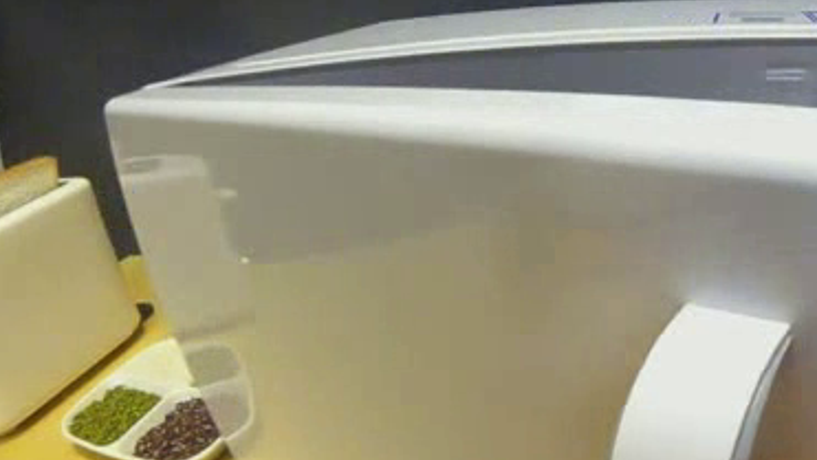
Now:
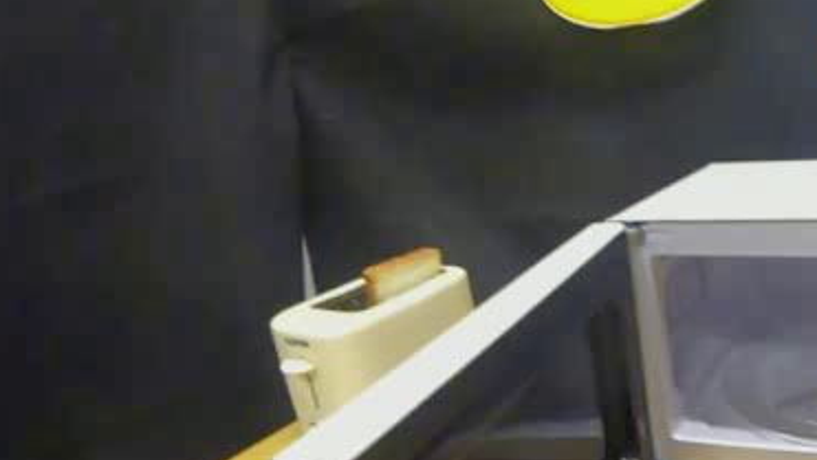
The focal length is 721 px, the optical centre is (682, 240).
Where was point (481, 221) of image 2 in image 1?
hidden
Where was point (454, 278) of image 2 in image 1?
[71, 192]
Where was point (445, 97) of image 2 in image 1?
out of view
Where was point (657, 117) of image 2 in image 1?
out of view
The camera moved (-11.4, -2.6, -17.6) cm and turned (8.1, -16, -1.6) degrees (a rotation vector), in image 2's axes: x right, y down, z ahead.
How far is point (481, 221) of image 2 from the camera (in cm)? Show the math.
In image 1: hidden, so can't triangulate
Depth ≈ 96.2 cm
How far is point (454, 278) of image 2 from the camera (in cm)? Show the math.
In image 1: (71, 192)
Lens distortion: too large to triangulate
Depth ≈ 71.8 cm
